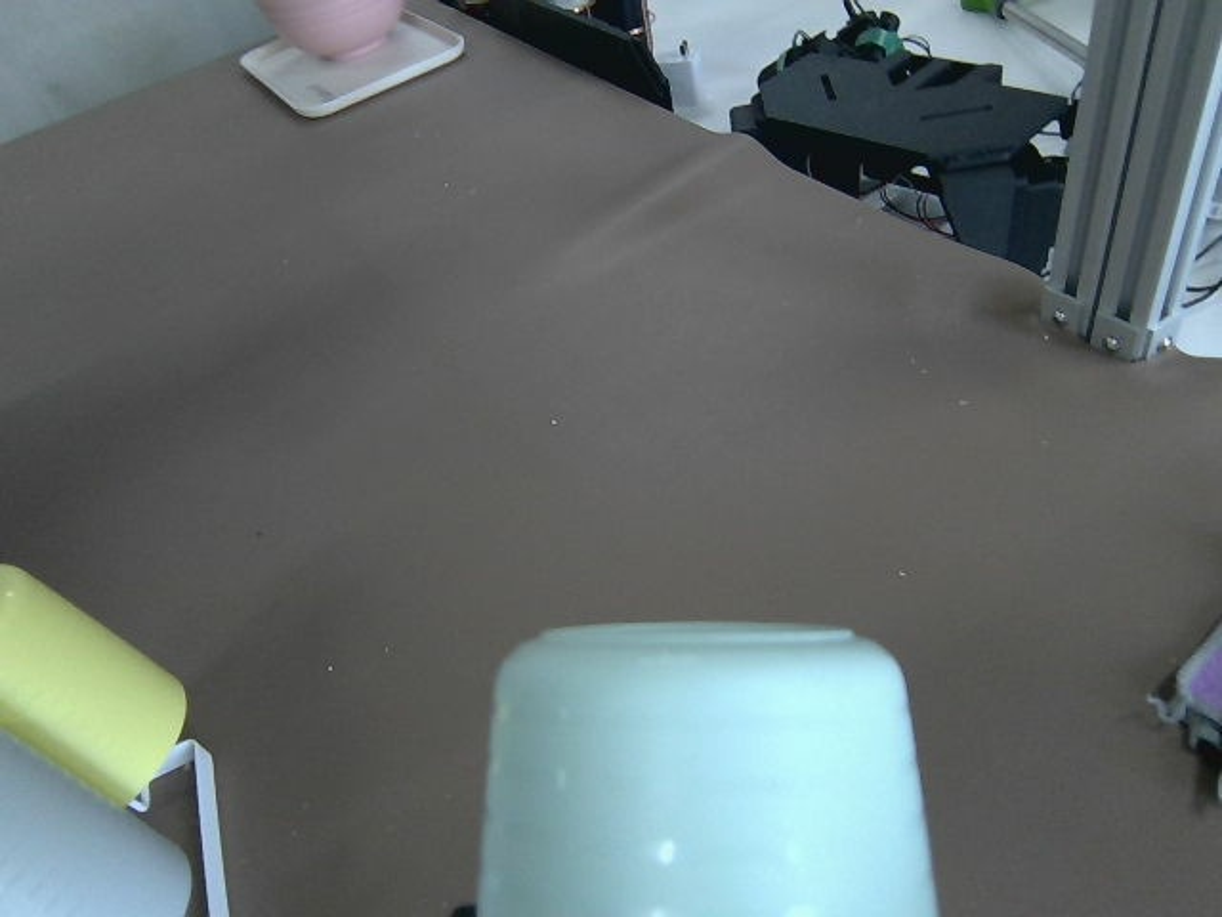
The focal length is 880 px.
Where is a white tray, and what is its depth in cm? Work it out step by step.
Position in the image: (316, 86)
Endpoints: (265, 84), (463, 43)
Span in pixels = √((463 − 265)² + (84 − 43)²) = 202 px
Physical span ≈ 25.6 cm
Depth = focal length × physical span ÷ span in pixels = 880 × 25.6 ÷ 202 = 111.5 cm
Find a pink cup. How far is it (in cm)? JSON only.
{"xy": [340, 29], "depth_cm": 106.3}
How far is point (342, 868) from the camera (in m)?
0.376
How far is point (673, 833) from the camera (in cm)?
10.4
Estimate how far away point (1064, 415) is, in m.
0.475
